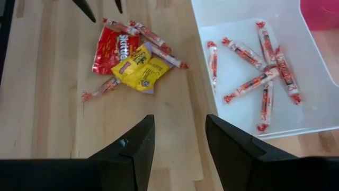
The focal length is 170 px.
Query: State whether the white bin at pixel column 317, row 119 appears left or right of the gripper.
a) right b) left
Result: a)
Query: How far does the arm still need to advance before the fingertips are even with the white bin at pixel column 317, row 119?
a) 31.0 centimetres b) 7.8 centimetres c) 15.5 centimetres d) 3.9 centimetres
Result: b)
